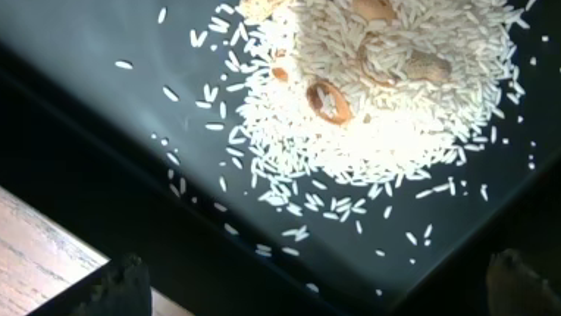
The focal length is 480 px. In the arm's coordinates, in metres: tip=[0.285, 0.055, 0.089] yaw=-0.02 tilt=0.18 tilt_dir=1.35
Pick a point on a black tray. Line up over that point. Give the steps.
Black tray: at (0, 113)
Spot straight below the gripper: (305, 129)
Offset right in the picture ≈ -0.110 m
Offset up in the picture ≈ 0.009 m
Picture right, in the arm's axes = (cos(yaw), sin(yaw)) = (cos(-0.02), sin(-0.02)) = (1.000, -0.020)
Picture up, in the arm's axes = (-sin(yaw), cos(yaw)) = (0.020, 1.000)
Move = offset right · picture right + offset up · picture up = -0.110 · (1.000, -0.020) + 0.009 · (0.020, 1.000) = (-0.110, 0.011) m
Goal = tip + move = (0.285, 0.055) + (-0.110, 0.011) = (0.175, 0.066) m
Length of the move = √((-0.110)² + 0.011²) = 0.111 m
Lined up before the move (within 0.02 m)? 0.111 ≥ 0.02, so no
